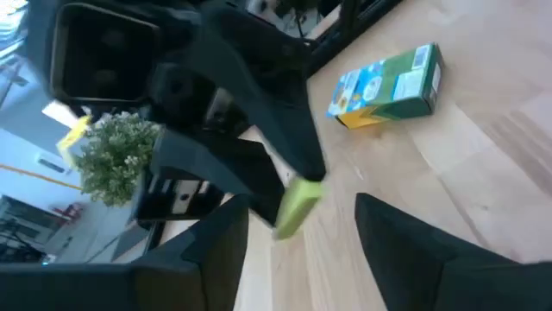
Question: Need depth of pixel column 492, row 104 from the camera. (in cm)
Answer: roughly 22.9 cm

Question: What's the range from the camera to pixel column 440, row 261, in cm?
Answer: roughly 5.9 cm

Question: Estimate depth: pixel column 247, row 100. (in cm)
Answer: roughly 11.1 cm

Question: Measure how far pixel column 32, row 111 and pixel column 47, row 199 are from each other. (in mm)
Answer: roughly 1332 mm

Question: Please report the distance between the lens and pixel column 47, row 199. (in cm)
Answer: roughly 425.8 cm

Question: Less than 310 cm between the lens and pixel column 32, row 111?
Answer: no

